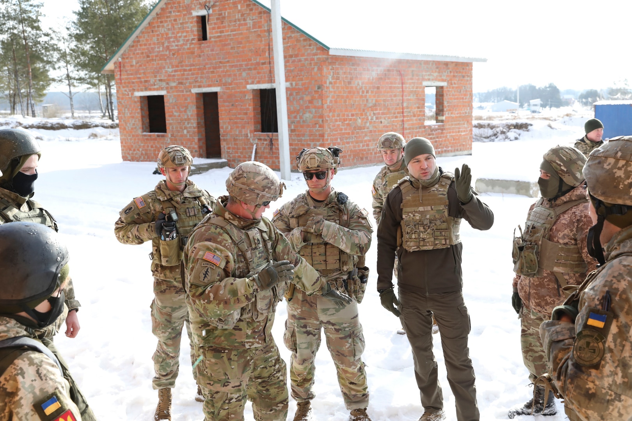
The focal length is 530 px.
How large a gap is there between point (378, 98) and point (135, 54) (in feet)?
29.3

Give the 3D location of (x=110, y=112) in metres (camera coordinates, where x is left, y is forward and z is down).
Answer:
(18.58, 47.66, -8.89)

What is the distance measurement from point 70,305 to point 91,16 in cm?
4380

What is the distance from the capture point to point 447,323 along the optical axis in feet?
13.1

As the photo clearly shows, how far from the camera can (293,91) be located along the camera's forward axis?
1533 centimetres

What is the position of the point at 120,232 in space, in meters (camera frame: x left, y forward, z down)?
(1.73, 4.64, 0.19)

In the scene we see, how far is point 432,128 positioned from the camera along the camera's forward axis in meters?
18.3

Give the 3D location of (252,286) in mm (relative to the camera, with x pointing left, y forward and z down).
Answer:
(384, 3162, 459)

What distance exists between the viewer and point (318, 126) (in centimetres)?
1491

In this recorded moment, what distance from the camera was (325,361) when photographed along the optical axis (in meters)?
5.33

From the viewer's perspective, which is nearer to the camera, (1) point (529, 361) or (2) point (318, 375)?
(1) point (529, 361)

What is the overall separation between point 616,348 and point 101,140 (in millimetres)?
35011

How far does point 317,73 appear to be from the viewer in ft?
48.3

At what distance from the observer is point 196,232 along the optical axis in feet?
11.0

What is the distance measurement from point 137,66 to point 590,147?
14962mm

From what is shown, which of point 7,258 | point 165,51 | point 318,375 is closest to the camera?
point 7,258

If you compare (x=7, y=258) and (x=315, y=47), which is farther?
(x=315, y=47)

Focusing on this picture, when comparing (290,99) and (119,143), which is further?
(119,143)

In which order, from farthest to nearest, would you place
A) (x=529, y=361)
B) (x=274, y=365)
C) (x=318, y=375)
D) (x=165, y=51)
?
1. (x=165, y=51)
2. (x=318, y=375)
3. (x=529, y=361)
4. (x=274, y=365)

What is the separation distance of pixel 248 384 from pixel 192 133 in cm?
1534

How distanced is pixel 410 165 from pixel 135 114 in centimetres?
1712

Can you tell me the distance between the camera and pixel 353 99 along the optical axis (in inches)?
610

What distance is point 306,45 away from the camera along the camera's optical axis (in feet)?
48.5
